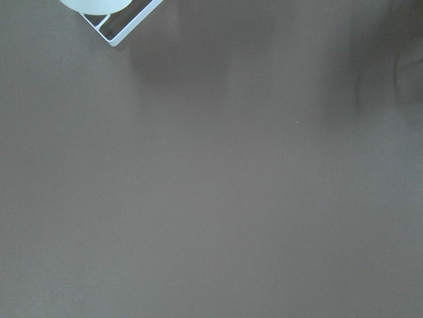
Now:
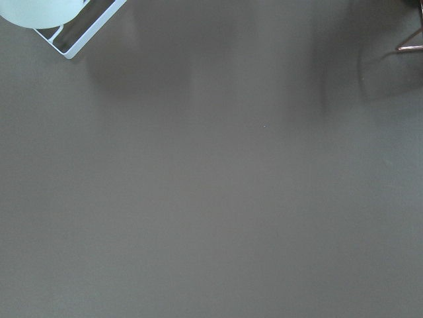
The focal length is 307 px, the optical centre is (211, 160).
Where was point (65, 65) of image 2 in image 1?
[109, 52]
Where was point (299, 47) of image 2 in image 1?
[336, 46]
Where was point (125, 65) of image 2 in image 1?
[166, 55]
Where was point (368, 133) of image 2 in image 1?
[400, 135]
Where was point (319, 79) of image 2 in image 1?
[354, 80]
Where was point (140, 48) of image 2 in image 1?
[181, 40]
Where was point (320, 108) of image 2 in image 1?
[353, 108]
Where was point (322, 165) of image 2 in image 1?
[352, 164]
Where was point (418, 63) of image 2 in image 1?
out of view
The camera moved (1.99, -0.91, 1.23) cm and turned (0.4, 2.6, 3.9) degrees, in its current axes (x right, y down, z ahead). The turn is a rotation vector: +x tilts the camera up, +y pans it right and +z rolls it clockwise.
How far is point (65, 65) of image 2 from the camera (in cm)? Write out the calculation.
Same point in image 1: (109, 52)
Lens distortion: small
With the camera's turn undone = (109, 52) rotated by (-0.4, -2.6, -3.9) degrees = (86, 60)
Parallax in x = 86 - 65 = 21 px
Pixels from centre = 86 - 211 = -125 px
Depth = (focal length × move right - pixels from centre × move ahead) / parallax = (307 × 1.99 - (-125) × 1.23) / 21 = (610.93 - (-153.75)) / 21 = 764.68 / 21 = 36.4 cm
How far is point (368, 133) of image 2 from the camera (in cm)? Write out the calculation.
Same point in image 1: (400, 135)
Lens distortion: small
With the camera's turn undone = (400, 135) rotated by (-0.4, -2.6, -3.9) degrees = (379, 126)
Parallax in x = 379 - 368 = 11 px
Pixels from centre = 379 - 211 = 168 px
Depth = (focal length × move right - pixels from centre × move ahead) / parallax = (307 × 1.99 - 168 × 1.23) / 11 = (610.93 - 206.64) / 11 = 404.29 / 11 = 36.8 cm
